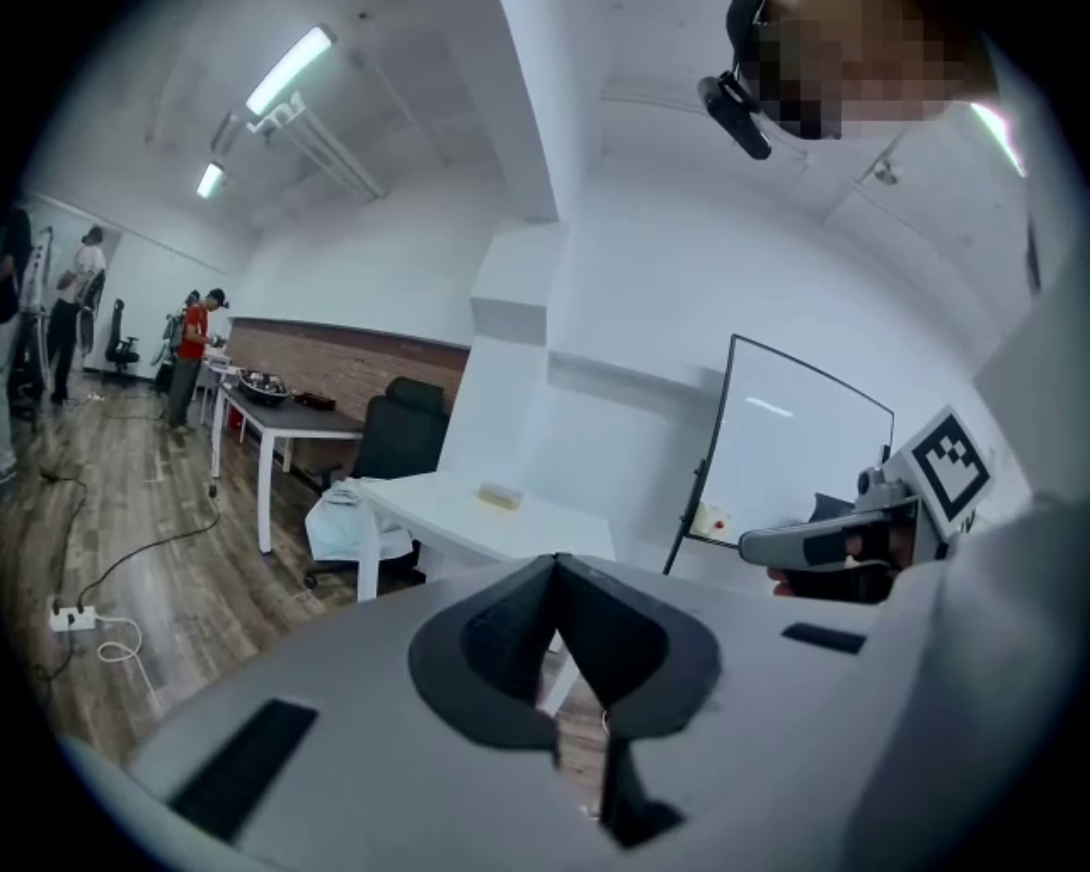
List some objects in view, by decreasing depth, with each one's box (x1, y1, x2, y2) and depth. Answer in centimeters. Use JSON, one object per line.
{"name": "black office chair", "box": [303, 378, 450, 589], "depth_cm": 131.5}
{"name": "white plastic bag", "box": [305, 479, 412, 562], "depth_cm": 84.4}

